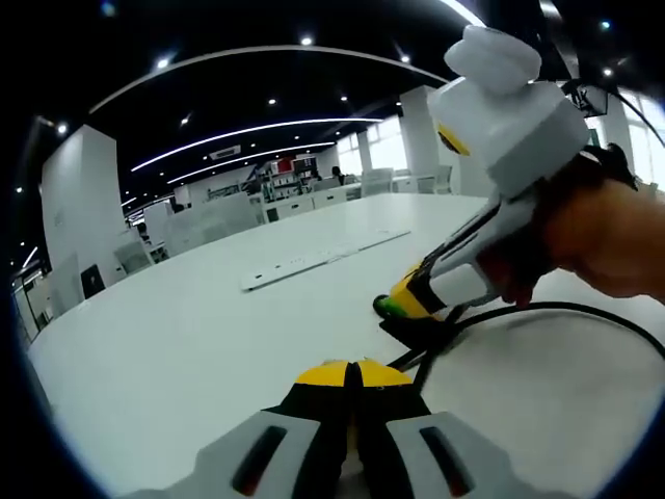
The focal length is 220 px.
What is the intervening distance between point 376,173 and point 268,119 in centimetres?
332.1

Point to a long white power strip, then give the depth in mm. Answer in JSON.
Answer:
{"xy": [322, 261], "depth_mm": 310}

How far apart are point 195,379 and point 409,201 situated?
73.4 centimetres

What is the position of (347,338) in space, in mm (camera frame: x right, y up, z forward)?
(-1, -61, 155)

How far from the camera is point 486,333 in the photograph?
0.125 m

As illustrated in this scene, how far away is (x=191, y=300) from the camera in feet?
0.838

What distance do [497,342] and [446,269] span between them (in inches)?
2.85

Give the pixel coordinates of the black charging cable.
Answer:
[540,305]

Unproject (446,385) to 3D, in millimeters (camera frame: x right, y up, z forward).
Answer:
(54, -71, 98)

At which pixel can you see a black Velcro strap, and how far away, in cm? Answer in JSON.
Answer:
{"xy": [418, 329], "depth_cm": 14.5}

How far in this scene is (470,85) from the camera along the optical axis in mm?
65

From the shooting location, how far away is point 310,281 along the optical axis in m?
0.260

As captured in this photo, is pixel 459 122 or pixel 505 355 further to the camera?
pixel 505 355

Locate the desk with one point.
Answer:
[166,343]

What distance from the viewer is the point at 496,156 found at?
6.8 centimetres

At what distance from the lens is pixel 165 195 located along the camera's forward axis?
4.547 metres

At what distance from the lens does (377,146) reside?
519.2 centimetres

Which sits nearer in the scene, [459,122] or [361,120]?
[459,122]

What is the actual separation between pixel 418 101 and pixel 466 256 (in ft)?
14.984

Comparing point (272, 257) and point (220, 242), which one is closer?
point (272, 257)

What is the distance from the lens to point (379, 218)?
1.671ft
